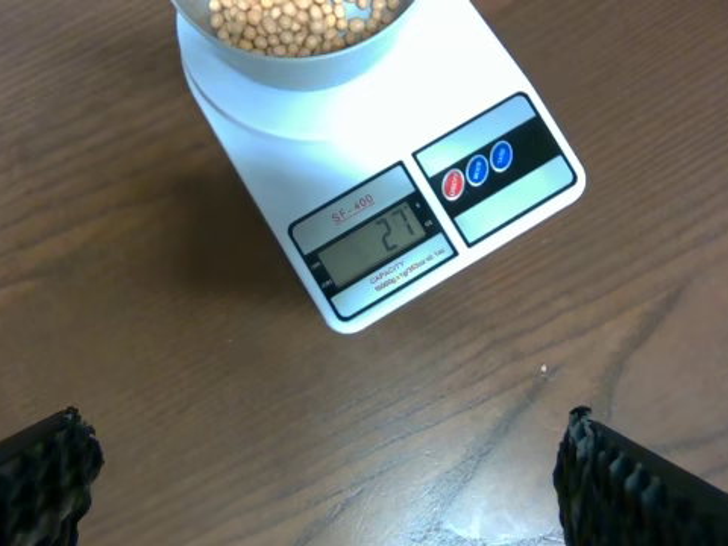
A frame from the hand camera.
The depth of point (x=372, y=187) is 25 centimeters.
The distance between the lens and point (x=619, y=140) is 28 centimeters.
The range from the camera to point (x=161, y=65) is 28 centimeters.
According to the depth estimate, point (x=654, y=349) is 26 centimeters from the camera.
